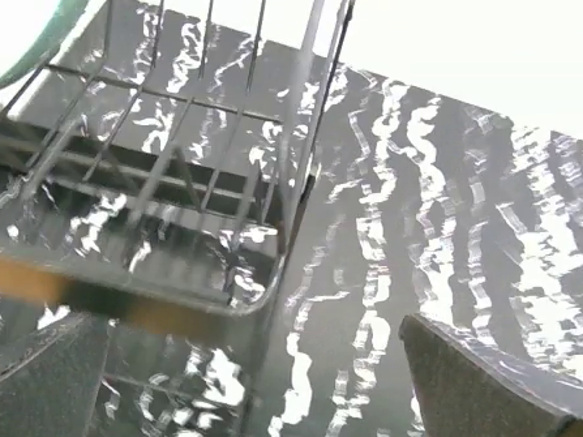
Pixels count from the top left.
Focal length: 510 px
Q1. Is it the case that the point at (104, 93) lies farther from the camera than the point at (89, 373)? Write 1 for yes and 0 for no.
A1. 1

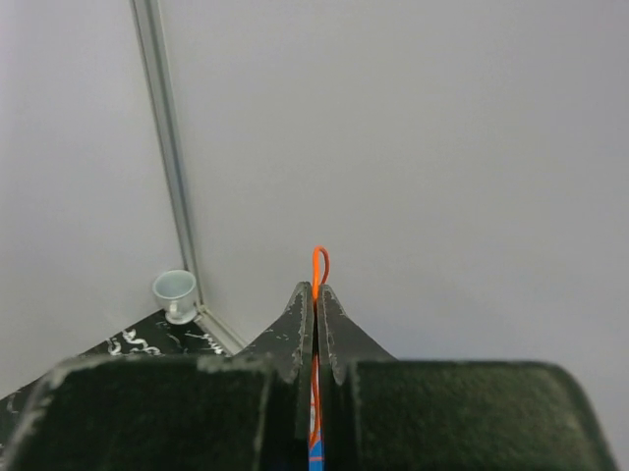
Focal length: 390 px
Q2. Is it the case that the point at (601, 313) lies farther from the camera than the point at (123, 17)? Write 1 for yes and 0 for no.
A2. 0

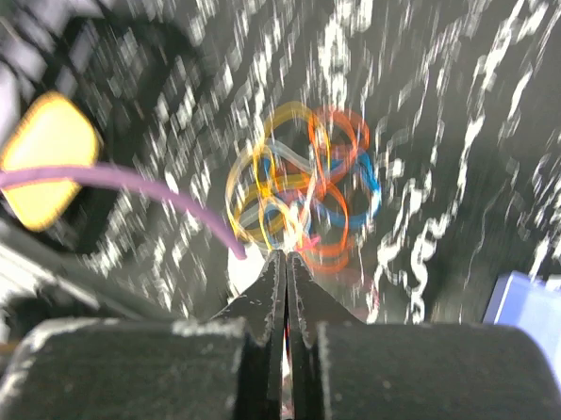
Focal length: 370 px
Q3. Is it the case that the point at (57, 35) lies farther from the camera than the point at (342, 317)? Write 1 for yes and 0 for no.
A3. 1

